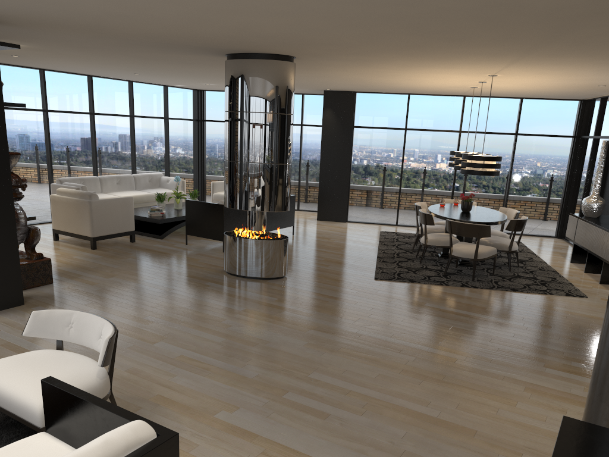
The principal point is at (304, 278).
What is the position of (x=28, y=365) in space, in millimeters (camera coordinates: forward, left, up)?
(3149, 1657, -520)

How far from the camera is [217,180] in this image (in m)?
13.2

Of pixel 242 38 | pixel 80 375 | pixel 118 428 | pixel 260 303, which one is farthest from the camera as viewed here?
pixel 260 303

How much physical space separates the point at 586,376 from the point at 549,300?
2.30 metres

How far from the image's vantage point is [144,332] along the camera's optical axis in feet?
16.1

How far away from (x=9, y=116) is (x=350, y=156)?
253 inches

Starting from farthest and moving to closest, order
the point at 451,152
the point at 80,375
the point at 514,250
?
the point at 451,152 → the point at 514,250 → the point at 80,375

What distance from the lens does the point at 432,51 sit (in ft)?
17.7

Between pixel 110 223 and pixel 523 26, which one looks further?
pixel 110 223

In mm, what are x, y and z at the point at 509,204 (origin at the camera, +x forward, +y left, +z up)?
(10967, -4280, 1554)

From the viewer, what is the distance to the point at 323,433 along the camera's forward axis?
11.2 feet

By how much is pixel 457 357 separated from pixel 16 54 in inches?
282

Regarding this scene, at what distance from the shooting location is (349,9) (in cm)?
374

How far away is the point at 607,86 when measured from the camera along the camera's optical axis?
7779 millimetres

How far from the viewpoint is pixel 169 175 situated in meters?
12.3

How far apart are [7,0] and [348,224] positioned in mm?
8135

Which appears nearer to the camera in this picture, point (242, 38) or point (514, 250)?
point (242, 38)

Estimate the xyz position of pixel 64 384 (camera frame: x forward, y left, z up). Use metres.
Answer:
(2.34, 1.07, -0.47)

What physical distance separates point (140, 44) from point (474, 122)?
7176 millimetres

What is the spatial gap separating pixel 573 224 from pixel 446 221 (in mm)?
2833

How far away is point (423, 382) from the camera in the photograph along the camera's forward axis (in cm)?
419

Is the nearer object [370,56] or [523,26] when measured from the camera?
[523,26]

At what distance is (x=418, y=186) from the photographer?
36.8ft
